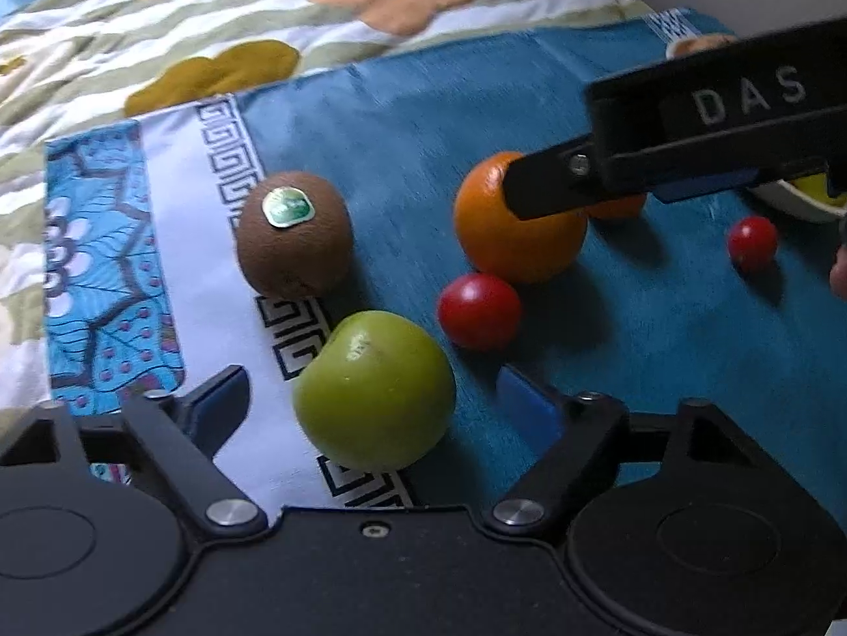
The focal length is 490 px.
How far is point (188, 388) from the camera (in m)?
0.184
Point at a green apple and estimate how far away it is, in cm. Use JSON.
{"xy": [375, 390], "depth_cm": 11.5}
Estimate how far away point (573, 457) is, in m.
0.076
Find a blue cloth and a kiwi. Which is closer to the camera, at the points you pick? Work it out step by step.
Blue cloth: pixel (417, 123), depth: about 27.9 cm
Kiwi: pixel (293, 234), depth: about 18.6 cm
Depths: 18.6 < 27.9
Answer: kiwi
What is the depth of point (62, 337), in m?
0.190
